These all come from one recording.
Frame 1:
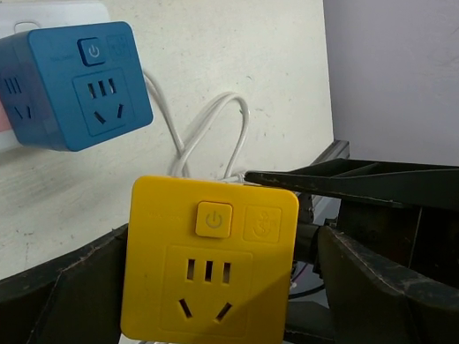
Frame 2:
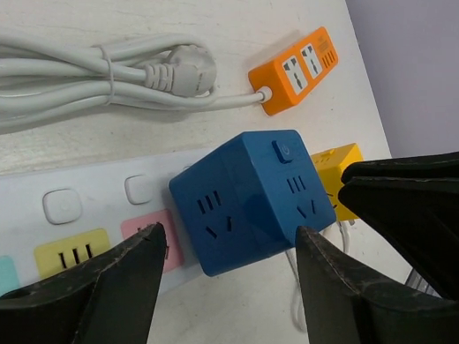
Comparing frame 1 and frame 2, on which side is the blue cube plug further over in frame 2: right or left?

Right

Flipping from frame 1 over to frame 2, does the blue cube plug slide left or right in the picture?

Right

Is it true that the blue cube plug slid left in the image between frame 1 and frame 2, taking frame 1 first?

No

